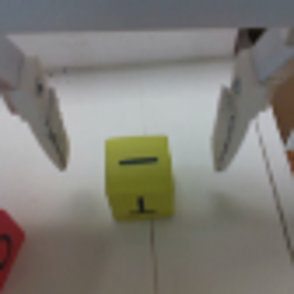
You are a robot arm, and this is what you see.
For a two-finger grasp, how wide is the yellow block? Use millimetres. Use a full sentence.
In reality, the yellow block is 32 mm wide.
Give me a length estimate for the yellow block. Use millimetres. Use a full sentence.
Measured along its longest side, the yellow block is about 45 mm.
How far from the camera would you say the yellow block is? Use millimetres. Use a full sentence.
From the lens, the yellow block is about 185 mm away.
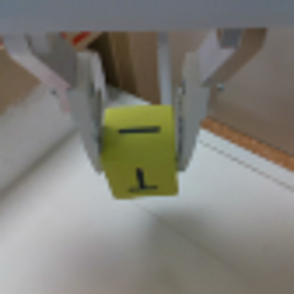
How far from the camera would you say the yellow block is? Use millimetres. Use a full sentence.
From the lens, the yellow block is about 207 mm away.
